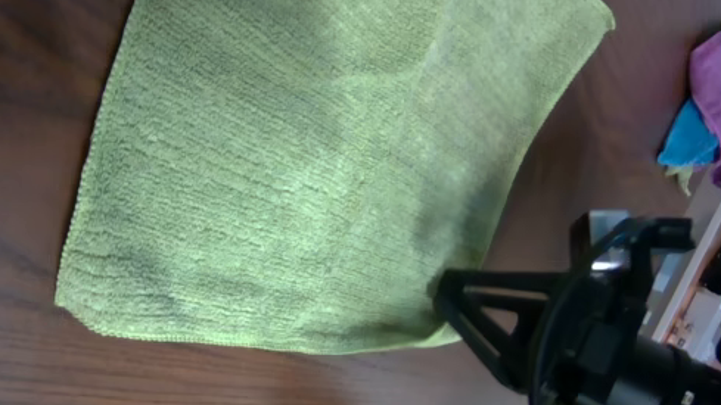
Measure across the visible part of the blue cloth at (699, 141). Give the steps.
Physical span ~ 6.2 cm
Edges: (672, 129), (715, 148)
Apparent span = sqrt((715 - 672)**2 + (148 - 129)**2) = 47 px
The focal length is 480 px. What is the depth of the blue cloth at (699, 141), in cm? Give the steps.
Depth = focal length * physical span / apparent span = 480 * 6.2 / 47 = 63.3 cm
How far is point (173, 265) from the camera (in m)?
0.22
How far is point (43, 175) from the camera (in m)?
0.17
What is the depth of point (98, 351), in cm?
21.1
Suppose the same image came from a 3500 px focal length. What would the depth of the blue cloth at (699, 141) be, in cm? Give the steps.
Depth = focal length * physical span / apparent span = 3500 * 6.2 / 47 = 461.7 cm
